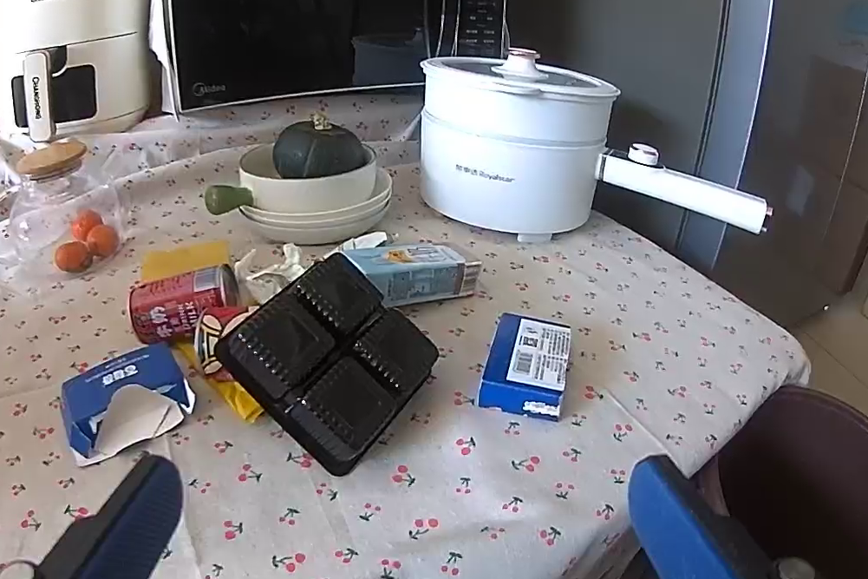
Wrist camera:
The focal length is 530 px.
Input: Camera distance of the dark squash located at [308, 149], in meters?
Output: 0.528
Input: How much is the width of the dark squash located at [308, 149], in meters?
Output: 0.092
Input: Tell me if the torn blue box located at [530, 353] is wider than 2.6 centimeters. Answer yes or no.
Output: Yes.
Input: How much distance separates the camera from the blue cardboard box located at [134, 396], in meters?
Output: 0.339
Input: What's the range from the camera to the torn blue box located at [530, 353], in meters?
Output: 0.372
